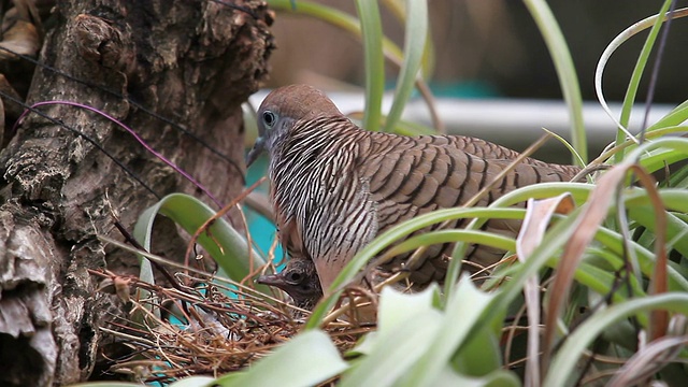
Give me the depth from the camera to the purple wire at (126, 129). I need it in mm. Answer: approx. 610 millimetres
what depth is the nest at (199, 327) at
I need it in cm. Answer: approx. 57.5 centimetres
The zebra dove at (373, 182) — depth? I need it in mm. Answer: approx. 582 millimetres
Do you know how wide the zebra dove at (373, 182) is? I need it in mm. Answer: approx. 73 millimetres
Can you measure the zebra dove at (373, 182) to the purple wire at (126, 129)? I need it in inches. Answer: approx. 4.6 inches
